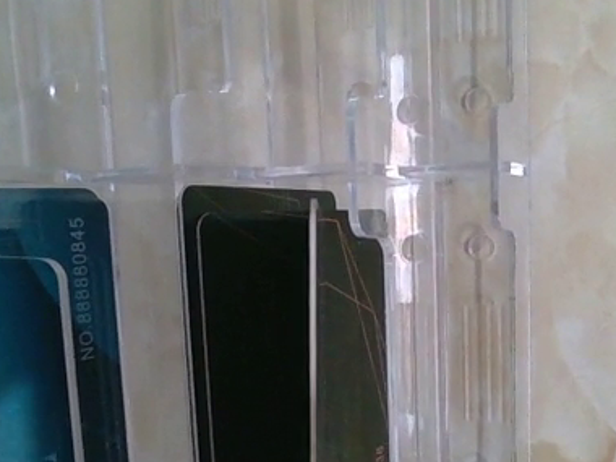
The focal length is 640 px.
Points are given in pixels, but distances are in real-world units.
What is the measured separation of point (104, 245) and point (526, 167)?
0.103 m

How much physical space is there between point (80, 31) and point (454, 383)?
157mm

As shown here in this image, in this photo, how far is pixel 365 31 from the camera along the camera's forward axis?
0.176 meters

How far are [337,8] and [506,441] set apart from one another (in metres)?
0.124

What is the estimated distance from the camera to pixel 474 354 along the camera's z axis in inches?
6.57

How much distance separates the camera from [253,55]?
0.614ft

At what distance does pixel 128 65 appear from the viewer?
0.202m

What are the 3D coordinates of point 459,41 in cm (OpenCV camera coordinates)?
(3.8, -4.8, 16.7)

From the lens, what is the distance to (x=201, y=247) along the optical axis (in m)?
0.109

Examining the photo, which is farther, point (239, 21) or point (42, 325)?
point (239, 21)

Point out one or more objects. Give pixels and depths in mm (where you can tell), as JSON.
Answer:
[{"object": "thin card", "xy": [312, 342], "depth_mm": 116}, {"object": "clear stand", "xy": [466, 115]}]

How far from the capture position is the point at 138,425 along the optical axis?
0.404ft

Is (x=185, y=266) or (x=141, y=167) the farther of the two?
(x=141, y=167)

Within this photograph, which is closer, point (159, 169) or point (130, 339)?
point (130, 339)

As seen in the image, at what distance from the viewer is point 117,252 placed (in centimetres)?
12.4

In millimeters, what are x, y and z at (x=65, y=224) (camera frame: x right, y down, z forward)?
(-44, -1, 117)

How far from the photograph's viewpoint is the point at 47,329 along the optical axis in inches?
4.50

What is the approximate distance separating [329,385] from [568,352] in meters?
0.070
